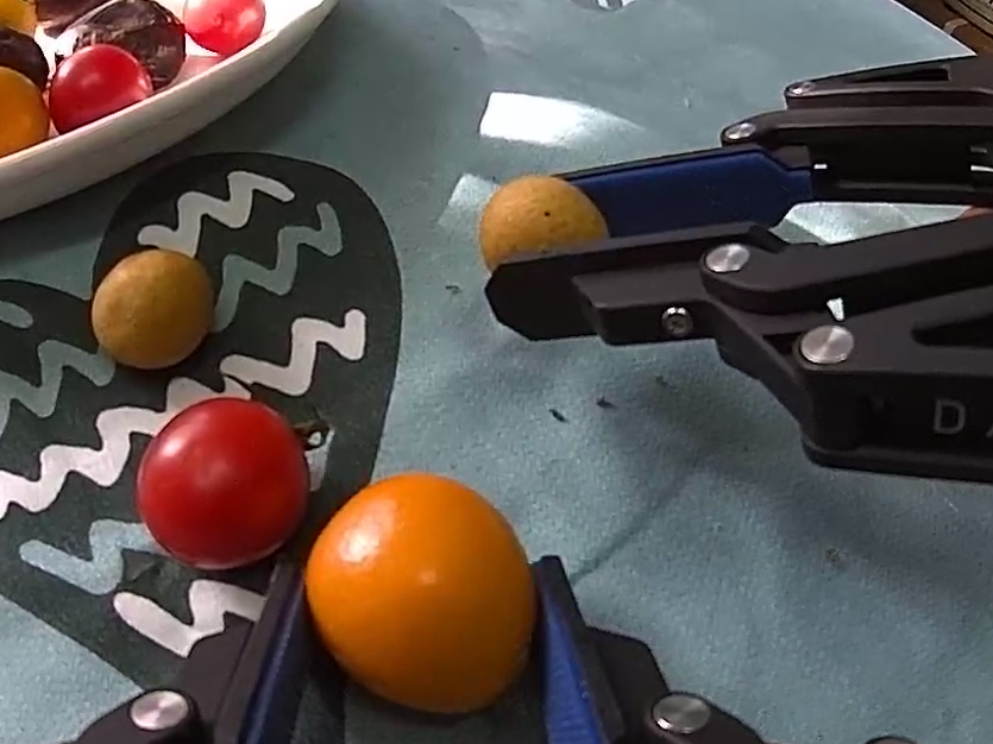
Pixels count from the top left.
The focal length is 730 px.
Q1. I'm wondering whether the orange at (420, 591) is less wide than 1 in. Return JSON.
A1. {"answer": false}

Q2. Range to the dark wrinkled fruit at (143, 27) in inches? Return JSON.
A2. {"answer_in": 7.9}

